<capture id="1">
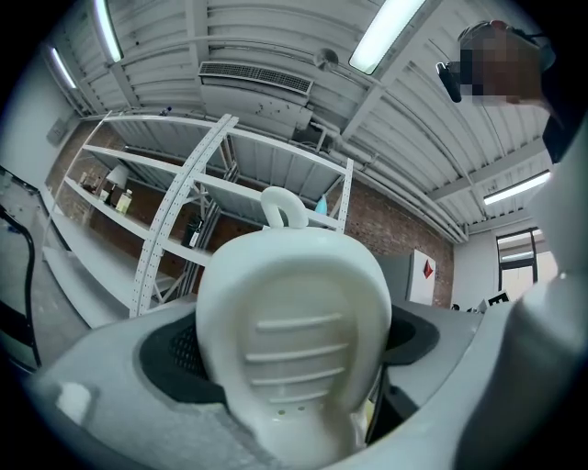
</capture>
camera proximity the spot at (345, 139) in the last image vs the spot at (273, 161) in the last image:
the spot at (273, 161) in the last image
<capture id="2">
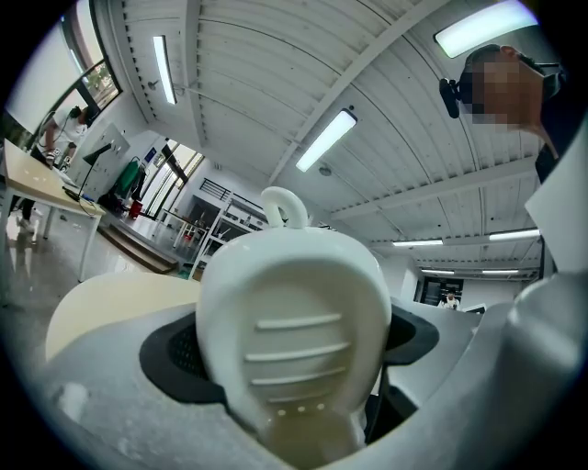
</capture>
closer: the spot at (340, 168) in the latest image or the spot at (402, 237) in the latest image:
the spot at (340, 168) in the latest image
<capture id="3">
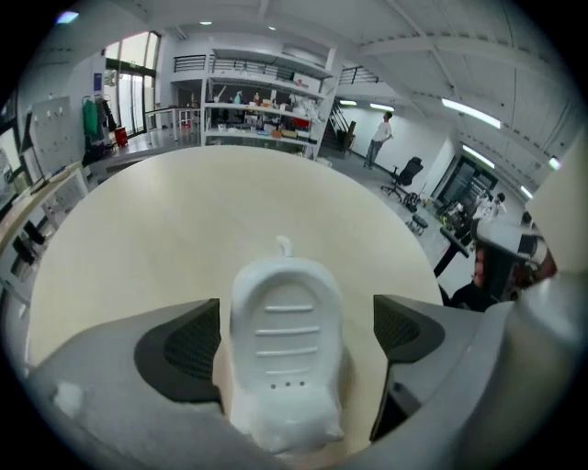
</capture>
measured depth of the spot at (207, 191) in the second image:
5.17 m
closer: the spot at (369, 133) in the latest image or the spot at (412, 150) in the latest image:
the spot at (412, 150) in the latest image
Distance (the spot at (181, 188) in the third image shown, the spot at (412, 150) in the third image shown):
5.43 m
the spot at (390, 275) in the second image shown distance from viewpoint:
3.98 m
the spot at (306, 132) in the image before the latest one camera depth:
1.51 m
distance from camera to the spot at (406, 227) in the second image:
2.72 m
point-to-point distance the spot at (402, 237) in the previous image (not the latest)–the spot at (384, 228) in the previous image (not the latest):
0.66 m
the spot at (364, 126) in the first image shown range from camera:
1.30 m
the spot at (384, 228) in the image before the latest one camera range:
3.19 m
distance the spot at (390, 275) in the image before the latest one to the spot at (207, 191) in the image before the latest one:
7.74 m
